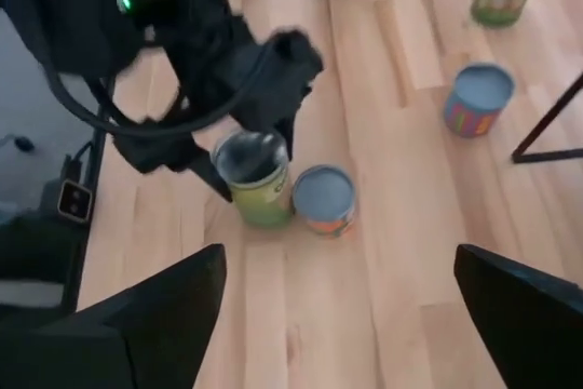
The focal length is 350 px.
(1) If arms enter from the left and right edges of the photo and the nearer arm always does the grasp, should the right arm take the blue-grey lid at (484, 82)?
Solution: Yes
(2) Would the blue-grey lid have to move leftward in the picture to reach its centre?
Solution: Yes
